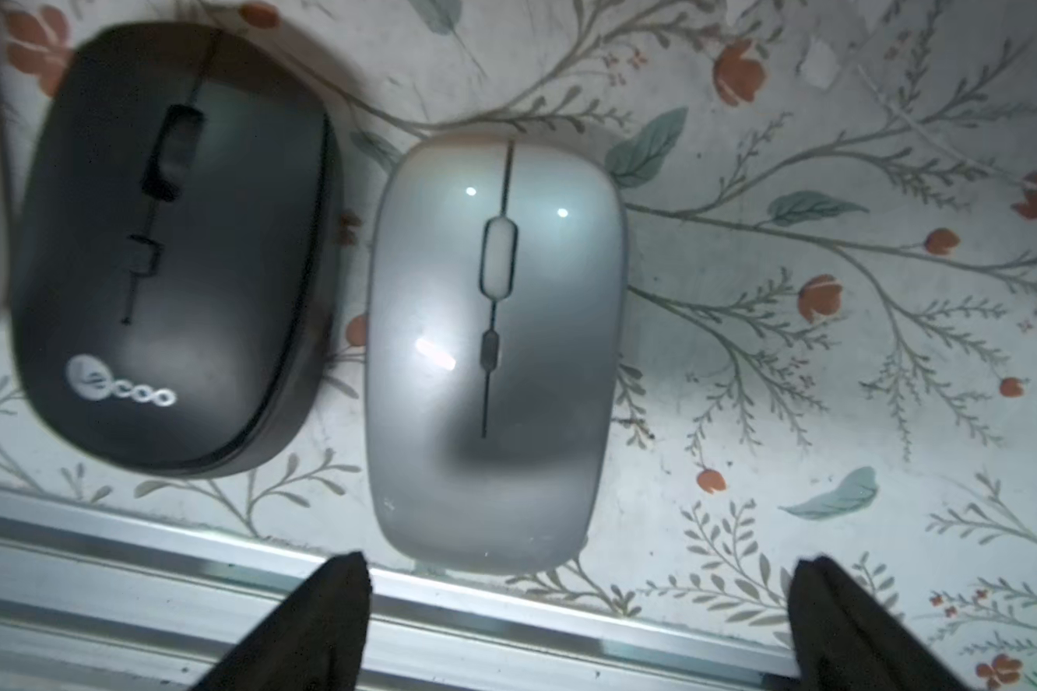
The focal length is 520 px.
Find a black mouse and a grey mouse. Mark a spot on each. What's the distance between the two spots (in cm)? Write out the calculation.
Black mouse: pixel (175, 261), depth: about 10.9 cm
Grey mouse: pixel (497, 261), depth: about 11.4 cm
Gap in the image plane: about 6.6 cm
Depth gap = 11.4 - 10.9 = 0.5 cm
Distance = sqrt(gap in the image plane^2 + depth gap^2) = sqrt(6.6^2 + 0.5^2) = 6.6 cm
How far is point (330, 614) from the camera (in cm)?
8.2
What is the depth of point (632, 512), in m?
0.158
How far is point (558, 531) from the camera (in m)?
0.135
